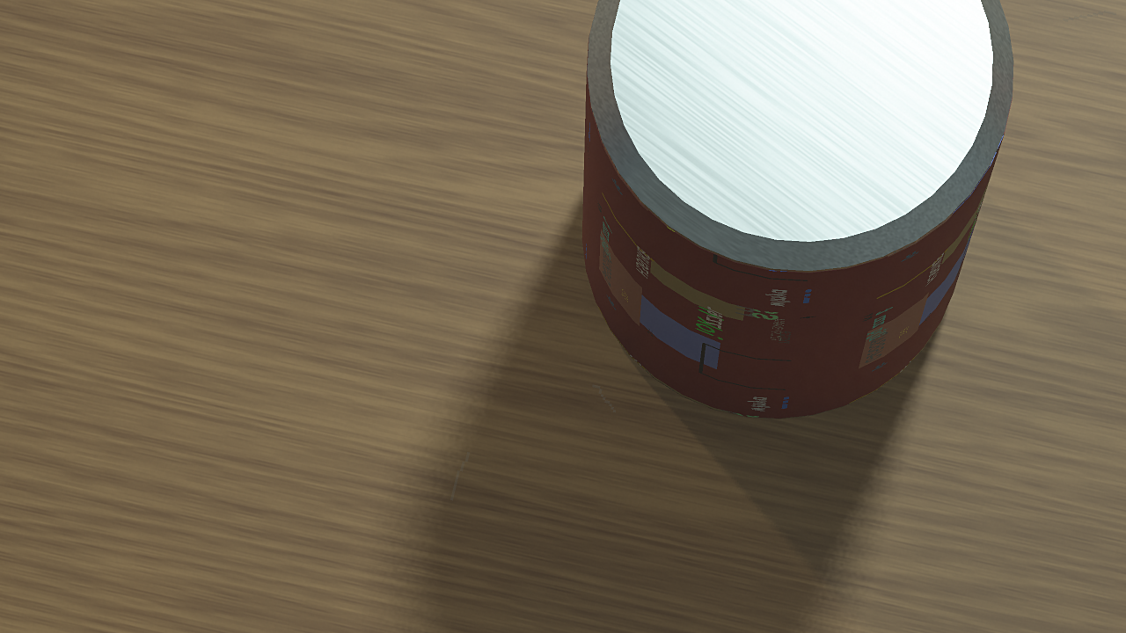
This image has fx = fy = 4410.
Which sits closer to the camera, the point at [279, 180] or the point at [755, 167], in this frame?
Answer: the point at [755, 167]
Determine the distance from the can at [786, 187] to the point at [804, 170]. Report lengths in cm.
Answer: 0.4 cm
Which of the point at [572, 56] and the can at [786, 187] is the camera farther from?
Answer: the point at [572, 56]
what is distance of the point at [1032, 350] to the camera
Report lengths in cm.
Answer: 86.0 cm
